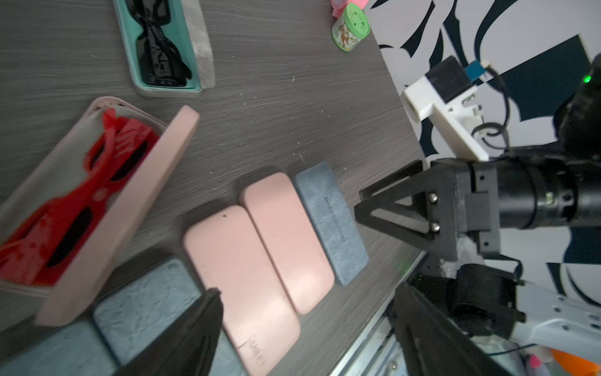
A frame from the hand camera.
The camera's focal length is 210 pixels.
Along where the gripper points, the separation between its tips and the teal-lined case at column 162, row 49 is twenty-three centimetres.
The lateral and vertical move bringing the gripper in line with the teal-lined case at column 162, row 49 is seventeen centimetres to the left and eleven centimetres up.
